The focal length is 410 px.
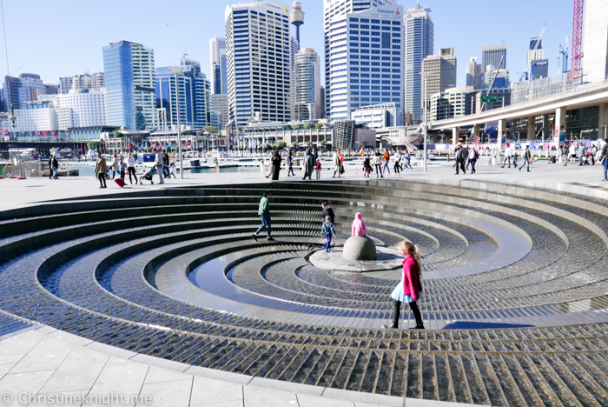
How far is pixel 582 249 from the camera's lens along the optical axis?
9789 millimetres

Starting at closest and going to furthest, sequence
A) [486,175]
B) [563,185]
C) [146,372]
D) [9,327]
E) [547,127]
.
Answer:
1. [146,372]
2. [9,327]
3. [563,185]
4. [486,175]
5. [547,127]

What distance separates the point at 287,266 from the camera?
41.5 feet

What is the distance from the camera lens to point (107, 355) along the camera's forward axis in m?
4.42

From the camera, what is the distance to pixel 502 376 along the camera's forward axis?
3.88 metres

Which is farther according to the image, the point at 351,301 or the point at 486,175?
the point at 486,175

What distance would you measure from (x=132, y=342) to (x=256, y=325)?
6.48ft

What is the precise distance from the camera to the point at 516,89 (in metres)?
72.8

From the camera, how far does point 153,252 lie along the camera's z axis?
40.9ft

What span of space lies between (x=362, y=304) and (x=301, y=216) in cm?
962

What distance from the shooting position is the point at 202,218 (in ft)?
53.9

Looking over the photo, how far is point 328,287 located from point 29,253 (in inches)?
304

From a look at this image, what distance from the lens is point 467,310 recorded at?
715 cm

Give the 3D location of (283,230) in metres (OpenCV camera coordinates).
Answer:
(-0.83, 1.08, 16.78)

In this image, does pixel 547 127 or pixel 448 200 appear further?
pixel 547 127

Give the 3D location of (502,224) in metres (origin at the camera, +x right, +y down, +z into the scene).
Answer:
(6.80, 0.73, 14.10)

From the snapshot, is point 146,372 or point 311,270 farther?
point 311,270

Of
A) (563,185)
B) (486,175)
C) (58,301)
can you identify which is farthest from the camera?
(486,175)

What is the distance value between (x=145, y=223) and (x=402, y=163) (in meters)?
22.1

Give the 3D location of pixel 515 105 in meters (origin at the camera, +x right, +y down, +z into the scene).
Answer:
(33.11, -15.30, 64.44)

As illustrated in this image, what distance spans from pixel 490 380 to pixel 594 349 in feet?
4.92

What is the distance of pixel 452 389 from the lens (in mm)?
3688

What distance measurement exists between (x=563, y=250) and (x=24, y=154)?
50.4 meters
